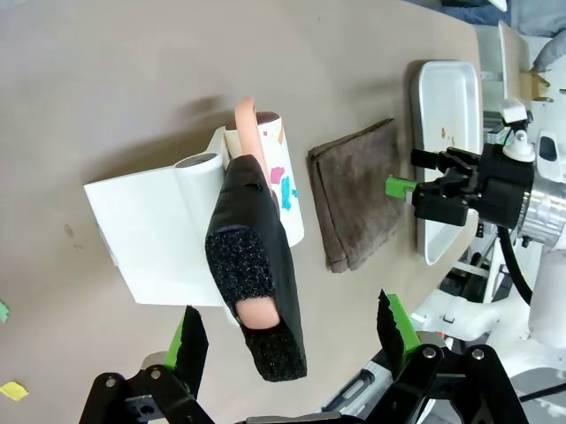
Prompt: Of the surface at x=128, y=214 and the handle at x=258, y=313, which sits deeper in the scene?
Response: The surface at x=128, y=214

